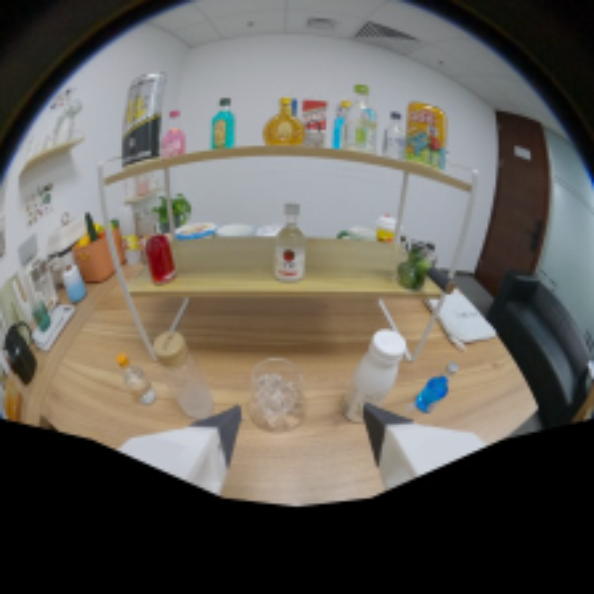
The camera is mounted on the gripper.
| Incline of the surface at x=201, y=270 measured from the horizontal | 2° |
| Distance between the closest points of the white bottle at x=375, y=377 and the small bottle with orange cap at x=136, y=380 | 11.3 inches |
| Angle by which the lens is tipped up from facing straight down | 57° |
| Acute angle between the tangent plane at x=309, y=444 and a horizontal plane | 0° |
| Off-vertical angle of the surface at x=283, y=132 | 11° |
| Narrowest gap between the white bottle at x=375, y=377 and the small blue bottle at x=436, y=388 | 3.5 inches |
